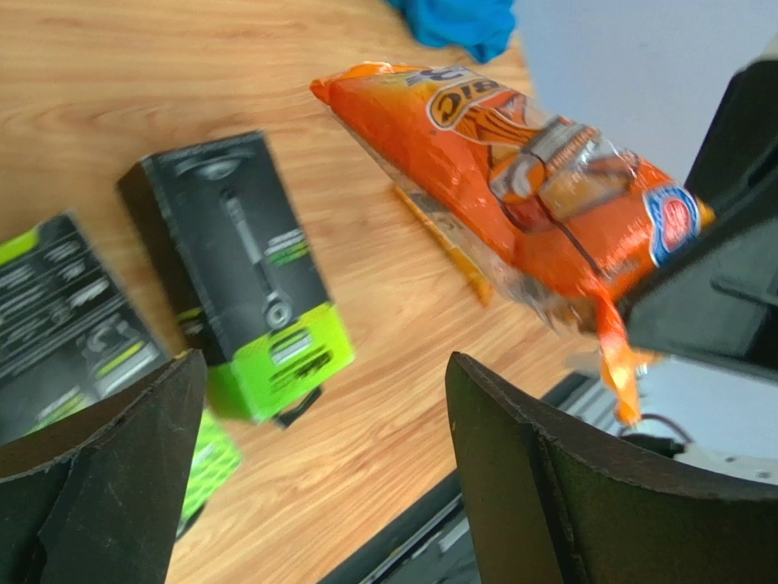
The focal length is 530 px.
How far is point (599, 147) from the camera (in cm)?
15.3
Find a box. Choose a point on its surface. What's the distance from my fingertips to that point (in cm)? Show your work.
Where the fingertips would meet: at (325, 364), depth: about 14.9 cm
Box: at (203, 191), depth: about 33.9 cm
Forward = object depth - fingertip depth = 33.9 - 14.9 = 19.0 cm
Right of the fingertips: about -8.0 cm
Down from the fingertips: about -8.7 cm
Straight-line distance = sqrt(forward^2 + right^2 + down^2) = sqrt(19.0^2 + (-8.0)^2 + (-8.7)^2) = 22.4 cm
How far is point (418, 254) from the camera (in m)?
0.543
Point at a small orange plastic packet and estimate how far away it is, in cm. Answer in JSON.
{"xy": [574, 216], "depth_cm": 14.5}
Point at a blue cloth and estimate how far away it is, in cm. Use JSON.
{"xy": [445, 27], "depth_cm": 59.3}
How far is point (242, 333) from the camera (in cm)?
34.2
